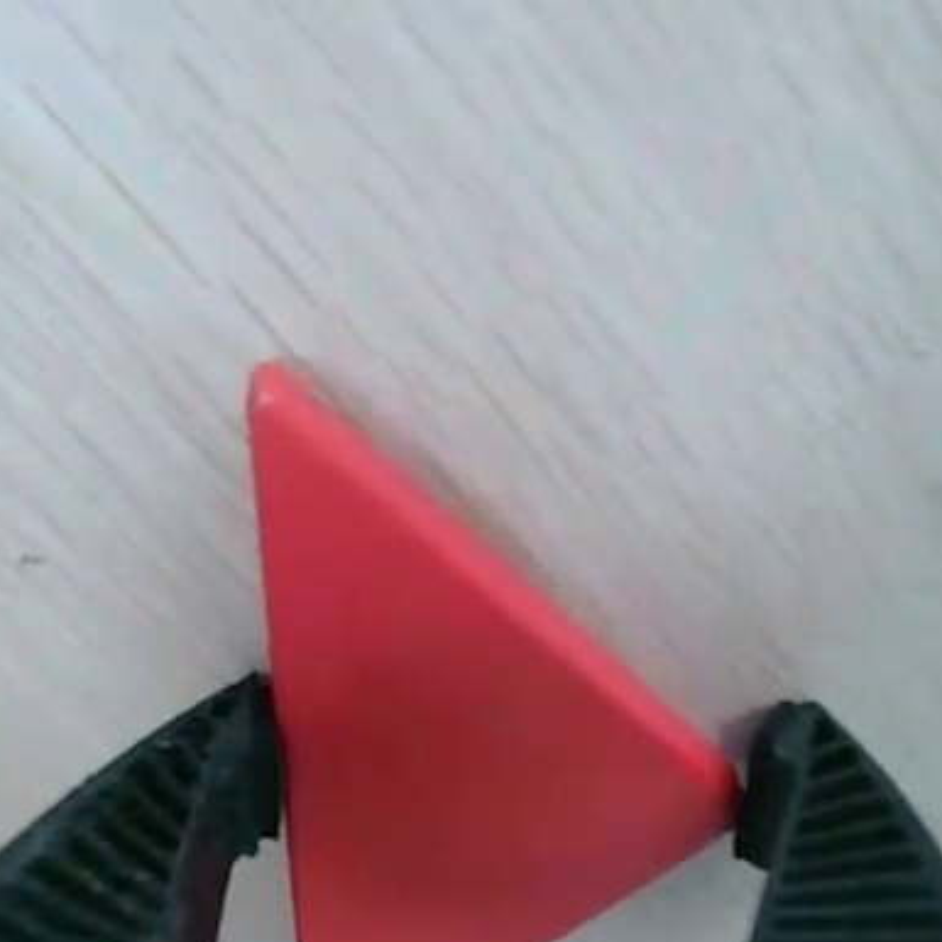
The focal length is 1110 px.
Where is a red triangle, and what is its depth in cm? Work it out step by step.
Pixel: (488, 784)
Endpoints: (282, 725), (649, 690)
Apparent size = √((649 - 282)² + (725 - 690)²) = 369 px
Actual size ≈ 3.7 cm
Depth = focal length × actual size / apparent size = 1110 × 3.7 / 369 = 11.1 cm
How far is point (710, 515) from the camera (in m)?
0.106
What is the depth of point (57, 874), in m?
0.094
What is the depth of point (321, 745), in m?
0.115
